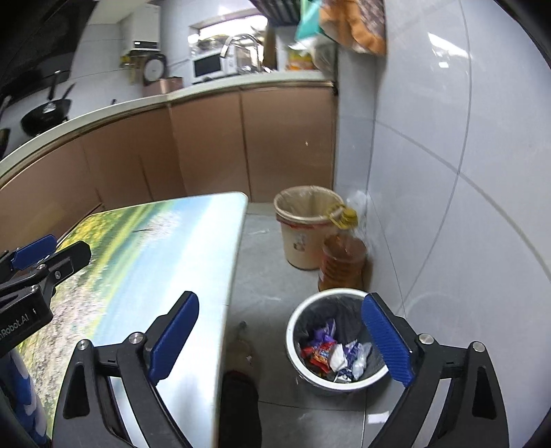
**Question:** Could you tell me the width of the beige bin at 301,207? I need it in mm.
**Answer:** 195 millimeters

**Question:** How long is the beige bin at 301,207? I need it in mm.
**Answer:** 339 millimeters

